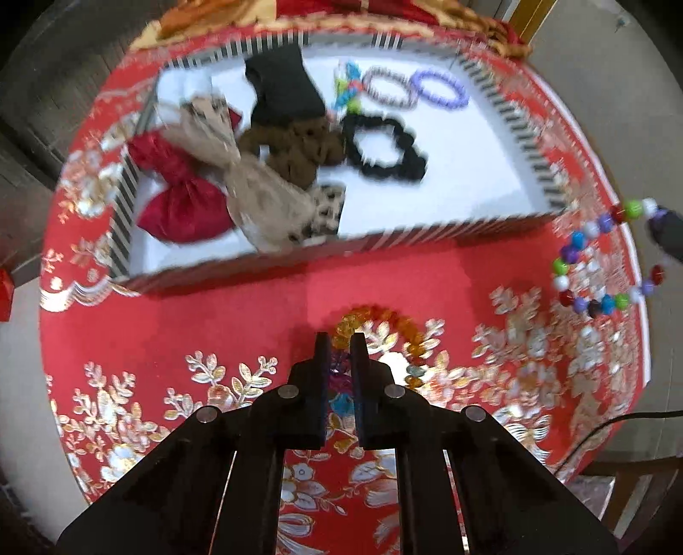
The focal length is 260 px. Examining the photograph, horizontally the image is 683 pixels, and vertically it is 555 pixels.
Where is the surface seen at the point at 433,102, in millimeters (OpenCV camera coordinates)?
(90, -166, 196)

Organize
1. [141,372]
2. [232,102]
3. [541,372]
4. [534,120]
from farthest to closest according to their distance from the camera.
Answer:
1. [534,120]
2. [232,102]
3. [541,372]
4. [141,372]

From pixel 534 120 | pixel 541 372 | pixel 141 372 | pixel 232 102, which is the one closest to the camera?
pixel 141 372

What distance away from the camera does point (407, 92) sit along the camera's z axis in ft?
0.645

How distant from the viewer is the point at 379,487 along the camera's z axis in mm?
124

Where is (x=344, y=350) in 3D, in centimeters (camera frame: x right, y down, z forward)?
(0.4, 3.9, 14.0)

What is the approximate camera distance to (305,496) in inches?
4.69

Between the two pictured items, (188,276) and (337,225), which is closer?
(188,276)

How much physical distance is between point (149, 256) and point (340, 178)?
13.8 cm

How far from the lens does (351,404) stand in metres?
0.133

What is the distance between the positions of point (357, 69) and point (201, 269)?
0.716 feet

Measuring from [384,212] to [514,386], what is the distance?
0.509 feet

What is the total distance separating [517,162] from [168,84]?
31.2 centimetres

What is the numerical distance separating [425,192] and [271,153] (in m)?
0.106

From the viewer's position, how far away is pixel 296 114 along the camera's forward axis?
150 millimetres

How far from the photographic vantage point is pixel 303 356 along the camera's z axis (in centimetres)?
14.0

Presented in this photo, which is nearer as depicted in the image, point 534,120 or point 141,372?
point 141,372

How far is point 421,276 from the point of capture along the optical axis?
0.517 feet

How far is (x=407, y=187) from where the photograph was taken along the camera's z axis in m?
0.169

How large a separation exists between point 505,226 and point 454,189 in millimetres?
47

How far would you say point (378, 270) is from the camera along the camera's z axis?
0.511 feet

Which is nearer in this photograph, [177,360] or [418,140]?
[177,360]

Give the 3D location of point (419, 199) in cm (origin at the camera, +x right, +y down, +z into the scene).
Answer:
(5.6, -5.5, 16.8)
